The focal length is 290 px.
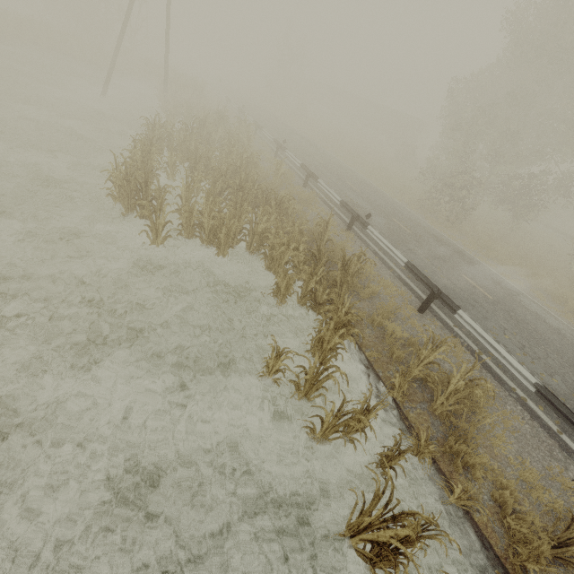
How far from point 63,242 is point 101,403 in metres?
4.96

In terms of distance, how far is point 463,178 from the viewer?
18.2 m

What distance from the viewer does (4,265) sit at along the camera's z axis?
642 centimetres

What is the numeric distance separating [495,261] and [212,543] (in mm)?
18649

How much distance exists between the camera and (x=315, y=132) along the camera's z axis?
111 feet

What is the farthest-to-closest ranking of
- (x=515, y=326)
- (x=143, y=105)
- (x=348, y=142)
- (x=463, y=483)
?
1. (x=348, y=142)
2. (x=143, y=105)
3. (x=515, y=326)
4. (x=463, y=483)

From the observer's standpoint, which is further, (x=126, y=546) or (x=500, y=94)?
(x=500, y=94)

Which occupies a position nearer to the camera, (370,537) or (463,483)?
(370,537)

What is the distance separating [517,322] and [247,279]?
978cm

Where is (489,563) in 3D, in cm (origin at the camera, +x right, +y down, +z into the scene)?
(320, 438, 455)

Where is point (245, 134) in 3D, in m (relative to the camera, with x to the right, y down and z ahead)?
(-2.33, -8.50, 16.05)

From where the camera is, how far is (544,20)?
18078 mm

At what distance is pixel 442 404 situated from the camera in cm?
607

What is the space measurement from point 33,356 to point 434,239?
16.4 metres

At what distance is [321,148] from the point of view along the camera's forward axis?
89.4ft

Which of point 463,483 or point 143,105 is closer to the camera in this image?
point 463,483

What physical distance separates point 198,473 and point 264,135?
2434 cm

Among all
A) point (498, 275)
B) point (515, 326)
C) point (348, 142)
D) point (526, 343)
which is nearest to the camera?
point (526, 343)

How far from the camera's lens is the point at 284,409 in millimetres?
5855

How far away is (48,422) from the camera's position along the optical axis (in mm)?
4453

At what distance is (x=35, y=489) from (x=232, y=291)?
17.5 ft

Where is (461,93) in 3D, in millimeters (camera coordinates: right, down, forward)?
(13942, -15447, 22938)
